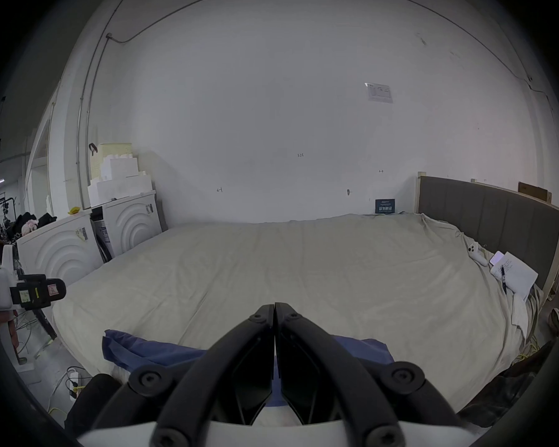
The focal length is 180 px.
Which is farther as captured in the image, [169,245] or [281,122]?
[281,122]

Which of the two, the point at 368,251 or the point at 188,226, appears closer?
the point at 368,251

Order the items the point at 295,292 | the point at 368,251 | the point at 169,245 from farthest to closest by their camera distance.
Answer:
the point at 169,245 > the point at 368,251 > the point at 295,292

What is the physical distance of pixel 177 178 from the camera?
1.346 m

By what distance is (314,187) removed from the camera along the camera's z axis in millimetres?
1268

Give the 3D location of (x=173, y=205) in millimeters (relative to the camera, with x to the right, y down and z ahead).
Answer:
(-954, -165, 1421)

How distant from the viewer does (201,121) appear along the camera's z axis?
46.91 inches

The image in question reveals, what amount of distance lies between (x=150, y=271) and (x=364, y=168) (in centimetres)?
145.4

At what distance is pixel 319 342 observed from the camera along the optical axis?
62 mm

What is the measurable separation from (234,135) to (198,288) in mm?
1116

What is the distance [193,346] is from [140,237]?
1196 millimetres

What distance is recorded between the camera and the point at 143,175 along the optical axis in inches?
47.36

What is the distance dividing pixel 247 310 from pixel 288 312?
0.402 m

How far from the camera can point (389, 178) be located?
118.0cm

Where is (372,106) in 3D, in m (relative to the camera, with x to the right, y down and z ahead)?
(0.708, -0.896, 1.045)

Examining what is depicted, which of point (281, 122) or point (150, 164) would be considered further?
point (150, 164)

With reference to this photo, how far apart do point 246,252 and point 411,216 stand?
1.110m

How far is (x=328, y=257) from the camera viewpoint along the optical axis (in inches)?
26.58

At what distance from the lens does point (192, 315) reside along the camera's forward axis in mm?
407

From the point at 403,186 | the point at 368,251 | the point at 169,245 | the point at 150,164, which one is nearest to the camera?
the point at 368,251

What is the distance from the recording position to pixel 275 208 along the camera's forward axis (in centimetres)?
133.5

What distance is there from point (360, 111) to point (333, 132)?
0.942ft

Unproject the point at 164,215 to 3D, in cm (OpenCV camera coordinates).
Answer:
(-109.5, -8.2, 146.0)
